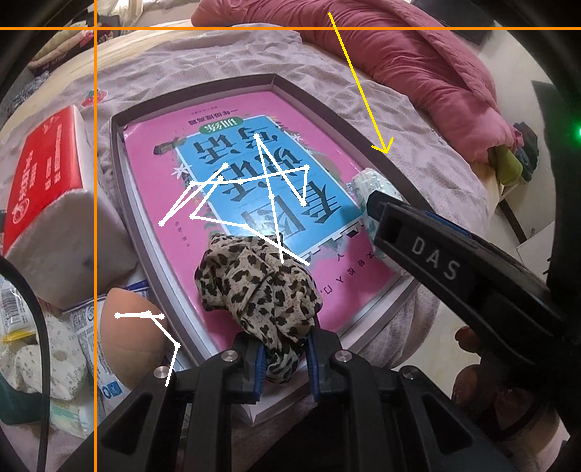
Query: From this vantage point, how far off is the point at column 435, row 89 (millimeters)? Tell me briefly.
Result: Depth: 308 millimetres.
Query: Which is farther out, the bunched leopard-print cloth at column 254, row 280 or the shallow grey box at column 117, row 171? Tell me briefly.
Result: The shallow grey box, I'd say.
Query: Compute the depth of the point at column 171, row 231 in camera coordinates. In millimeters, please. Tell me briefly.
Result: Looks like 150 millimetres.
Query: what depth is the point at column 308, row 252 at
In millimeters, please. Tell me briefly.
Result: 166 millimetres, roughly.
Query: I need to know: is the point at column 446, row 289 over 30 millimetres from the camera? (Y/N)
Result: Y
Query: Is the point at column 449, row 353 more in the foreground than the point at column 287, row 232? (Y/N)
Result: N
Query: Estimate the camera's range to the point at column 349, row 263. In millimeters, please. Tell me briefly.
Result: I'd say 170 millimetres.
